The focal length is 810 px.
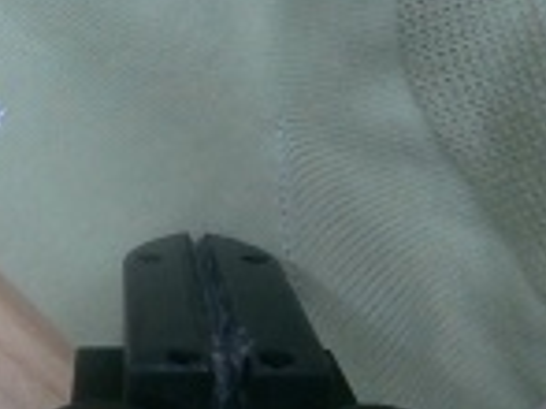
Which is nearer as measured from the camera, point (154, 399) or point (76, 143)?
point (154, 399)

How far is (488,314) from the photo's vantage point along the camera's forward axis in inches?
4.62

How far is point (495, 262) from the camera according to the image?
12.0 centimetres

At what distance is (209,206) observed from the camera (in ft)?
0.395

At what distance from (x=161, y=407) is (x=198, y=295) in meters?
0.016

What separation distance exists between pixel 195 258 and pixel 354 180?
3.5 centimetres

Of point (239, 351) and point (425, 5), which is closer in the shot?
point (239, 351)

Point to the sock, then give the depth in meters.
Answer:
(165, 9), 0.125 meters

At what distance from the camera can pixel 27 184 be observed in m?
0.119

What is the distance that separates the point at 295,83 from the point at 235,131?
0.011 meters

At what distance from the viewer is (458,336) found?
11.6 centimetres

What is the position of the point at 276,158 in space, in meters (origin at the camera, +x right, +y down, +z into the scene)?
(0.000, -0.007, 0.122)

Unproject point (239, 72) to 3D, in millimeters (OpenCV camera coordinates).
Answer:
(-6, -20, 125)

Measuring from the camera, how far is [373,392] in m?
0.101

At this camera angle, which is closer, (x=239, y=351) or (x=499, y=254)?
(x=239, y=351)

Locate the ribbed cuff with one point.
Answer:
(518, 105)

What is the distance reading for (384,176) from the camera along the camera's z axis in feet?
0.401

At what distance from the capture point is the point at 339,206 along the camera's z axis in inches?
4.75

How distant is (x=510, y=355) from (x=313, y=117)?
0.043 metres
